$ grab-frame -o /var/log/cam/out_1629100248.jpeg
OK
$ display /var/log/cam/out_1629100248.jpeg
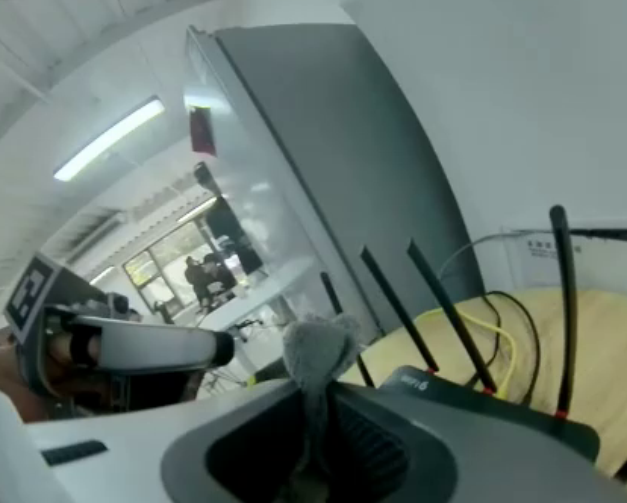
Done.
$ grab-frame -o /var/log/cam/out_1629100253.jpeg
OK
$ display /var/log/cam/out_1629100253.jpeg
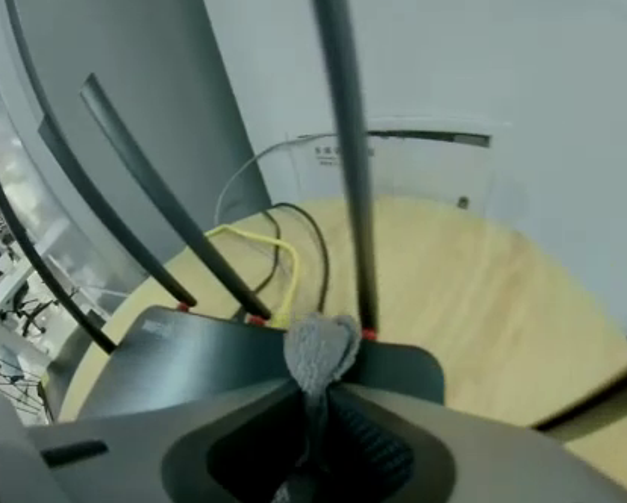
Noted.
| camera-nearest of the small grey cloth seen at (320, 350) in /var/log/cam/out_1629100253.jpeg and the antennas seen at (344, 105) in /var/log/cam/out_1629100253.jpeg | The antennas |
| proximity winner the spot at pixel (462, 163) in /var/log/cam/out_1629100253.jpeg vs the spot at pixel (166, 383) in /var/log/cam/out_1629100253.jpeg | The spot at pixel (166, 383) in /var/log/cam/out_1629100253.jpeg |
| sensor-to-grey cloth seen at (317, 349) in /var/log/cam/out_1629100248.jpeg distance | 0.099 m |
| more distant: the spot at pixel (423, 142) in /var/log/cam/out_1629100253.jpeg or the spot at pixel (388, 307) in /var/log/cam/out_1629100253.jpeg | The spot at pixel (423, 142) in /var/log/cam/out_1629100253.jpeg |
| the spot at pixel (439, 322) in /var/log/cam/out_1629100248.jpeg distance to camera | 0.393 m |
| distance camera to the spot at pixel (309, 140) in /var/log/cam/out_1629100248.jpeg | 0.481 m |
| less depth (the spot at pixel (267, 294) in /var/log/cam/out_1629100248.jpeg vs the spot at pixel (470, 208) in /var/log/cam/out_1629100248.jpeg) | The spot at pixel (470, 208) in /var/log/cam/out_1629100248.jpeg |
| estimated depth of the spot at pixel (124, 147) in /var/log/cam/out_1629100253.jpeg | 0.101 m |
